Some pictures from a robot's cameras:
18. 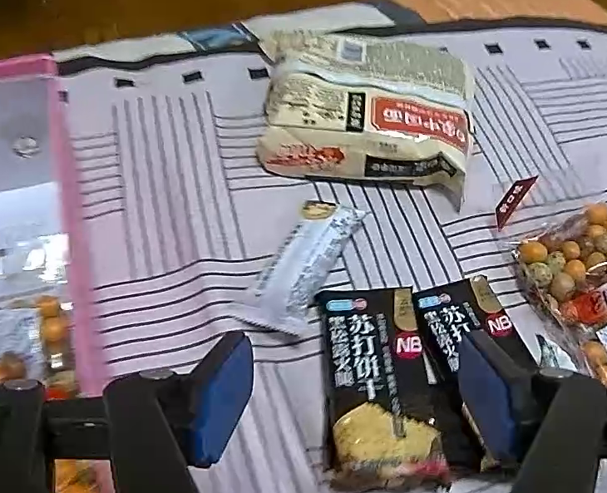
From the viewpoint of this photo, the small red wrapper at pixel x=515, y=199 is 378 millimeters away.
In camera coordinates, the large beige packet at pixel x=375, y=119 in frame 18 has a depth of 383 millimeters.
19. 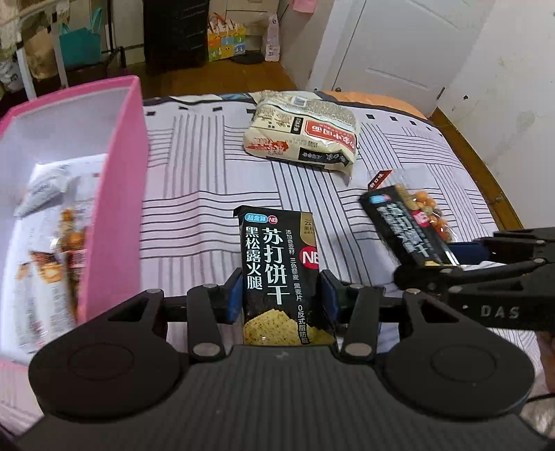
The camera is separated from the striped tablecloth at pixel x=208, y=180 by 272 millimeters.
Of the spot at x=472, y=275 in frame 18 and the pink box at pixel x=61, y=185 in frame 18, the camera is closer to the pink box at pixel x=61, y=185 in frame 18.
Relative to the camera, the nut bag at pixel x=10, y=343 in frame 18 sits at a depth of 296 millimeters.
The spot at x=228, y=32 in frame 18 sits 510 millimeters from the camera.
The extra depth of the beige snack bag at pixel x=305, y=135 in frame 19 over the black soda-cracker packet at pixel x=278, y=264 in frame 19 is 142 millimeters.
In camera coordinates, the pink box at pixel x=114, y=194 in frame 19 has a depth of 156 millimeters.
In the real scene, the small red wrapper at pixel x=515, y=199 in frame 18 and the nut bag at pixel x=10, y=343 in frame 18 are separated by 309 millimeters, point to point.
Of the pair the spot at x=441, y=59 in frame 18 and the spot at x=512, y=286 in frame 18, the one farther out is the spot at x=441, y=59 in frame 18.
